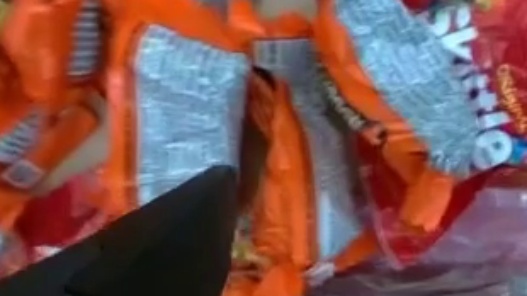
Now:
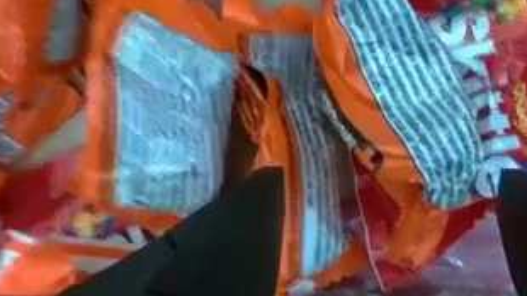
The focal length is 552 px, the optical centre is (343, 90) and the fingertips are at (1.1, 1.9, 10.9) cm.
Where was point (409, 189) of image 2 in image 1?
[414, 159]
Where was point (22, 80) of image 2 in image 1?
[53, 95]
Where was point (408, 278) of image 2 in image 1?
[419, 257]
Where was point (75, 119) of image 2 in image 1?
[90, 139]
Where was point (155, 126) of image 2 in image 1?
[174, 131]
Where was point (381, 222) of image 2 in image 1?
[388, 207]
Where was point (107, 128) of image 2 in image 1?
[129, 138]
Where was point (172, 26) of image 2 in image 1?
[186, 33]
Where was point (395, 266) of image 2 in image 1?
[405, 246]
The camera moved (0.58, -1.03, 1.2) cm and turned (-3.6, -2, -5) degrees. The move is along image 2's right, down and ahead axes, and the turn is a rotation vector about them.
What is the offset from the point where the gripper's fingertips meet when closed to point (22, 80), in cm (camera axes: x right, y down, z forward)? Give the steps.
Match in image 1: (53, 95)
Lens distortion: small
With the camera's turn undone = (53, 95) rotated by (3.6, 2, 5) degrees = (79, 36)
Shift in x = 79 − 22 = 57 px
Pixels from centre = 79 − 343 = -264 px
Depth = (focal length × move right − pixels from centre × move ahead) / shift = (552 × 0.58 − (-264) × 1.2) / 57 = (320.16 − (-316.8)) / 57 = 636.96 / 57 = 11.2 cm
Right of the camera = (x − centre x) × depth / focal length = (22 − 343) × 11.2 / 552 = -6.5 cm
Down from the camera = (y − centre y) × depth / focal length = (80 − 90) × 11.2 / 552 = -0.2 cm
From the fingertips = (right, down, depth) − fingertips = (-6.5, -0.2, 11.2) − (1.1, 1.9, 10.9) = (-7.6, -2.1, 0.3) cm
If I closed now, would that point be between the fingertips? no
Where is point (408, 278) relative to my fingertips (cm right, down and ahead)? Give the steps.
Match in image 1: (419, 257)
Lens distortion: small
With the camera's turn undone = (419, 257) rotated by (3.6, 2, 5) degrees = (424, 227)
Shift in y = 227 − 278 = -51 px
Pixels from centre = 227 − 90 = 137 px
Depth = (focal length × move down − pixels from centre × move ahead) / shift = (552 × (-1.03) − 137 × 1.2) / (-51) = (-568.56 − 164.4) / (-51) = -732.96 / (-51) = 14.4 cm
Right of the camera = (x − centre x) × depth / focal length = (408 − 343) × 14.4 / 552 = 1.7 cm
Down from the camera = (y − centre y) × depth / focal length = (278 − 90) × 14.4 / 552 = 4.9 cm
From the fingertips = (right, down, depth) − fingertips = (1.7, 4.9, 14.4) − (1.1, 1.9, 10.9) = (0.6, 3.0, 3.5) cm
If I closed now, would that point be between the fingertips? no
